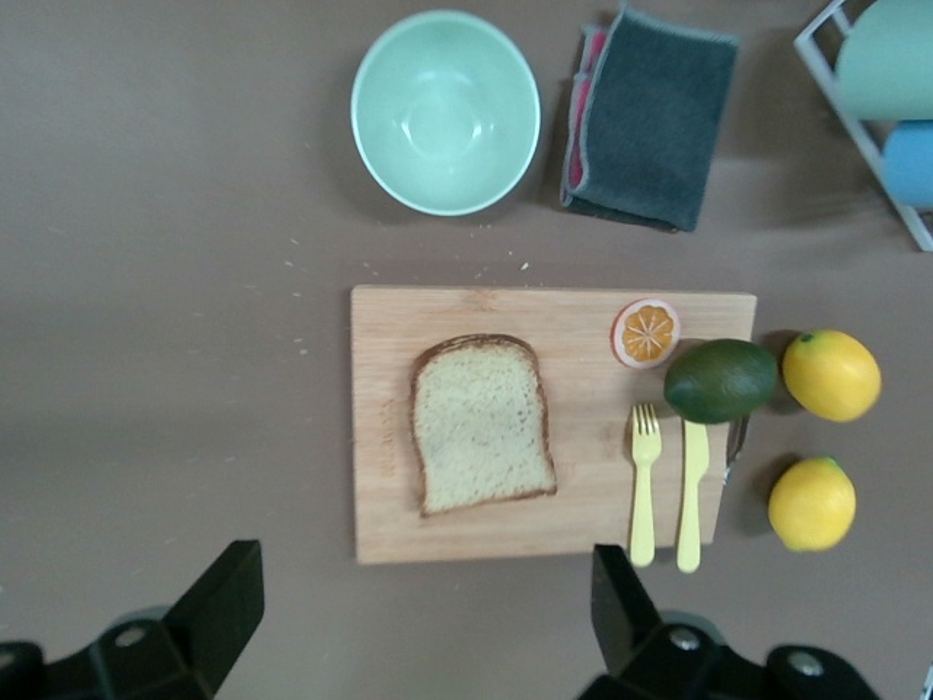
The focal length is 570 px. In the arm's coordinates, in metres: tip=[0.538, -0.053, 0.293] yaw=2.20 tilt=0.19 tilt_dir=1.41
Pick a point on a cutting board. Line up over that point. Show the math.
Cutting board: at (591, 390)
Going straight down, the gripper lands at: (403, 340)
Gap right in the image ≈ 0.151 m
Gap up in the image ≈ -0.047 m
Image right, in the arm's axes = (cos(yaw), sin(yaw)) = (cos(2.20), sin(2.20)) = (-0.589, 0.808)
Image up, in the arm's axes = (-sin(yaw), cos(yaw)) = (-0.808, -0.589)
Move = gap right · image right + gap up · image up = 0.151 · (-0.589, 0.808) + (-0.047) · (-0.808, -0.589) = (-0.051, 0.150) m
Goal = tip + move = (0.538, -0.053) + (-0.051, 0.150) = (0.487, 0.097) m
Distance to move = √((-0.051)² + 0.150²) = 0.158 m
Lined up to begin with (within 0.02 m)? 0.158 ≥ 0.02, so no
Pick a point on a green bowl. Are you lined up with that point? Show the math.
Green bowl: at (445, 108)
Going straight down, the gripper lands at: (403, 340)
Gap right in the image ≈ 0.034 m
Gap up in the image ≈ 0.166 m
Image right, in the arm's axes = (cos(yaw), sin(yaw)) = (cos(2.20), sin(2.20)) = (-0.589, 0.808)
Image up, in the arm's axes = (-sin(yaw), cos(yaw)) = (-0.808, -0.589)
Move = gap right · image right + gap up · image up = 0.034 · (-0.589, 0.808) + 0.166 · (-0.808, -0.589) = (-0.154, -0.070) m
Goal = tip + move = (0.538, -0.053) + (-0.154, -0.070) = (0.384, -0.123) m
Distance to move = √((-0.154)² + (-0.070)²) = 0.169 m
Lined up (within 0.02 m)? 0.169 ≥ 0.02, so no
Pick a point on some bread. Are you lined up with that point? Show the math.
Bread: at (477, 393)
Going straight down, the gripper lands at: (403, 340)
Gap right in the image ≈ 0.056 m
Gap up in the image ≈ -0.043 m
Image right, in the arm's axes = (cos(yaw), sin(yaw)) = (cos(2.20), sin(2.20)) = (-0.589, 0.808)
Image up, in the arm's axes = (-sin(yaw), cos(yaw)) = (-0.808, -0.589)
Move = gap right · image right + gap up · image up = 0.056 · (-0.589, 0.808) + (-0.043) · (-0.808, -0.589) = (0.002, 0.071) m
Goal = tip + move = (0.538, -0.053) + (0.002, 0.071) = (0.540, 0.018) m
Distance to move = √(0.002² + 0.071²) = 0.071 m
Lined up (within 0.02 m)? 0.071 ≥ 0.02, so no
